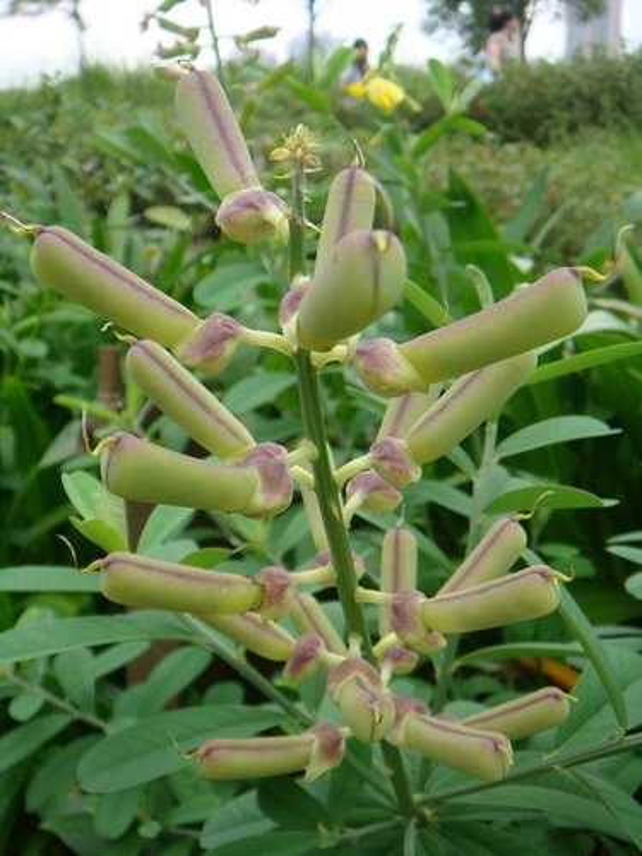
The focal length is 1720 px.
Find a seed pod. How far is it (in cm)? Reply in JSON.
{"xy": [502, 329], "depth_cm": 33.9}
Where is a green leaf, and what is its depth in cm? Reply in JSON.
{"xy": [166, 743], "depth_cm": 44.5}
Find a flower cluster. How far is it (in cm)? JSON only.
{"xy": [370, 483], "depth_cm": 38.7}
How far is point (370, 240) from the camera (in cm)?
30.3
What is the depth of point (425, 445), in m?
0.37
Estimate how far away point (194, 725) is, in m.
0.45
